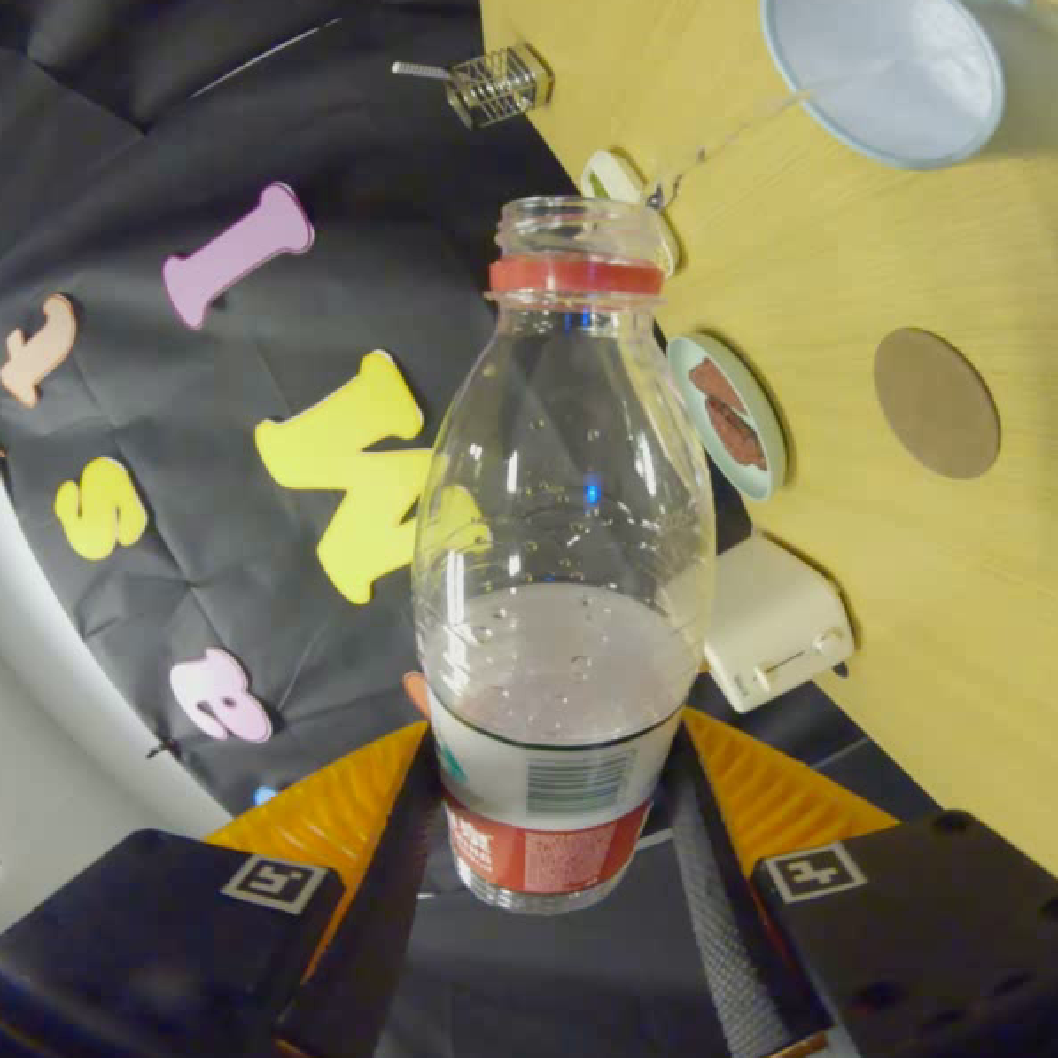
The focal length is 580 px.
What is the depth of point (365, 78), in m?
0.699
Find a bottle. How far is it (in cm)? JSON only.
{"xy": [562, 575], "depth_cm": 9.2}
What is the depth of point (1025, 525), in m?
0.275
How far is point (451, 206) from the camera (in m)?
0.751
